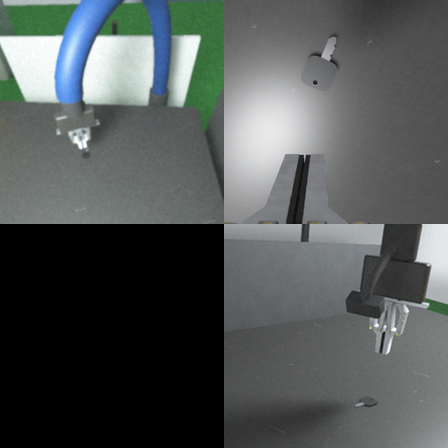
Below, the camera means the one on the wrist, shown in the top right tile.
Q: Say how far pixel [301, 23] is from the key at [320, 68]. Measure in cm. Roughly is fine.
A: 4 centimetres
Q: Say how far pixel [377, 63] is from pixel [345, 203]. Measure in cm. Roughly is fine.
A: 17 centimetres
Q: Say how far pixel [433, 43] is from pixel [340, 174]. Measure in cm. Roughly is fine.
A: 16 centimetres
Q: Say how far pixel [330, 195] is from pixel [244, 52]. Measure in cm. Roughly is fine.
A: 18 centimetres
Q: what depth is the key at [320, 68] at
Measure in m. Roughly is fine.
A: 0.17 metres
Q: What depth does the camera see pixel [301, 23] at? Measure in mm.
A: 158 millimetres
